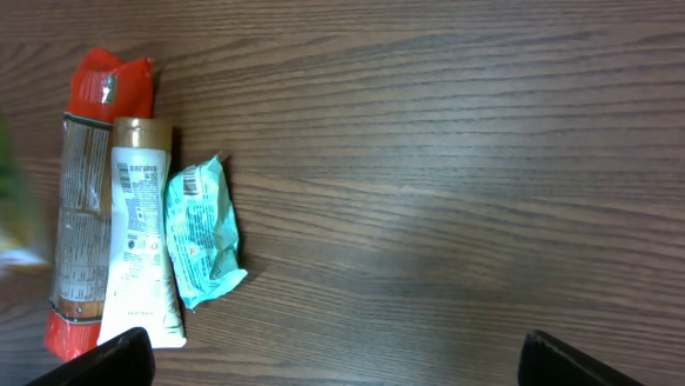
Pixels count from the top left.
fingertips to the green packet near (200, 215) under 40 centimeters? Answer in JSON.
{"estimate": true}
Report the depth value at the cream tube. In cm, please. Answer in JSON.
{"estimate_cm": 34.0}
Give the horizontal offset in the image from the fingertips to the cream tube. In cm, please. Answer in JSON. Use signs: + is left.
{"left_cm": 17.5}
